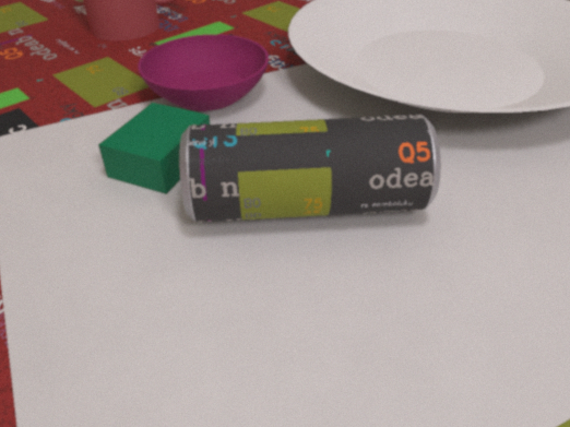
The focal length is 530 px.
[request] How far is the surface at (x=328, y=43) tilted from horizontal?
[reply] about 30 deg
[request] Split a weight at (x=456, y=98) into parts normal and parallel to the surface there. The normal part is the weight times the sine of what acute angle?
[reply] about 90 deg
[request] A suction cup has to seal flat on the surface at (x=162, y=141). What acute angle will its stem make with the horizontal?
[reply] about 90 deg
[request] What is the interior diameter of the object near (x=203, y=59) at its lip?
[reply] about 0.094m
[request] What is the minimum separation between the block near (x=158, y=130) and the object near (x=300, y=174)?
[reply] about 0.012m
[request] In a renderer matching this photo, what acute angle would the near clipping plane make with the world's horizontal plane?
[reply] about 49 deg
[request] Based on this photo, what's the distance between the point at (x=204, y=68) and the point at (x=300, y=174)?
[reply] about 0.210m
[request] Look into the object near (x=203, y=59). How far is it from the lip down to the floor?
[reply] about 0.024m
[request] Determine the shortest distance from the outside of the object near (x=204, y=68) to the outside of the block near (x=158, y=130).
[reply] about 0.015m
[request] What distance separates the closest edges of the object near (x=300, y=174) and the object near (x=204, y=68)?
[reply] about 0.067m
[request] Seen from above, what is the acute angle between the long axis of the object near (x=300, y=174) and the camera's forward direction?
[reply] about 87 deg
